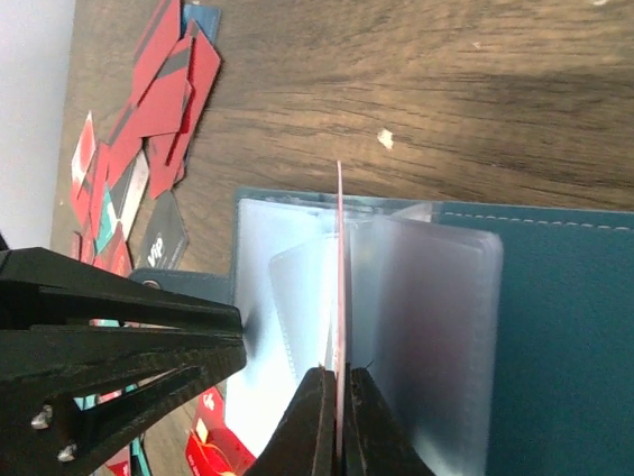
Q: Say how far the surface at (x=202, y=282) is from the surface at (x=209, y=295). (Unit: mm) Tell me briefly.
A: They're about 8 millimeters apart.
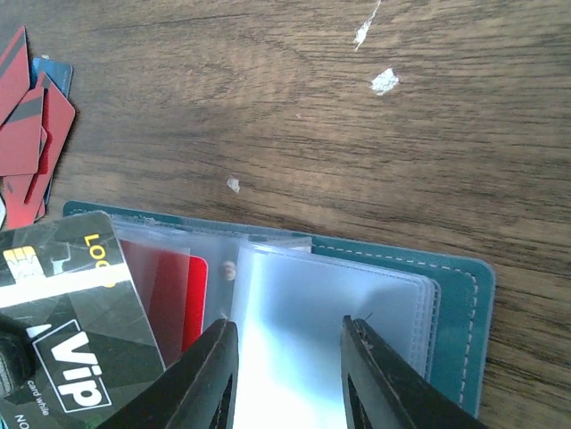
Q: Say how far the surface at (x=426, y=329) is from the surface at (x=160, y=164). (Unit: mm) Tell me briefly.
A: They're about 125 millimeters apart.
